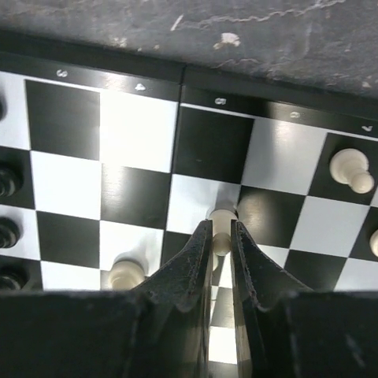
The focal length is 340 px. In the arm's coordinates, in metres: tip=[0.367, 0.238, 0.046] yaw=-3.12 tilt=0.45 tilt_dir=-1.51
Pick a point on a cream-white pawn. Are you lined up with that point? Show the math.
Cream-white pawn: pixel (222, 233)
Where the gripper would land: (222, 212)
Offset right in the picture ≈ 0.001 m
Offset up in the picture ≈ 0.001 m
Picture right, in the arm's axes = (cos(yaw), sin(yaw)) = (cos(-3.12), sin(-3.12)) = (-1.000, -0.022)
Picture up, in the arm's axes = (-sin(yaw), cos(yaw)) = (0.022, -1.000)
Move = offset right × picture right + offset up × picture up = 0.001 × (-1.000, -0.022) + 0.001 × (0.022, -1.000) = (-0.001, -0.001) m
Goal = tip + move = (0.367, 0.238) + (-0.001, -0.001) = (0.366, 0.237) m
Length of the move = √((-0.001)² + (-0.001)²) = 0.001 m
Lined up (within 0.02 m)? 0.001 < 0.02, so yes
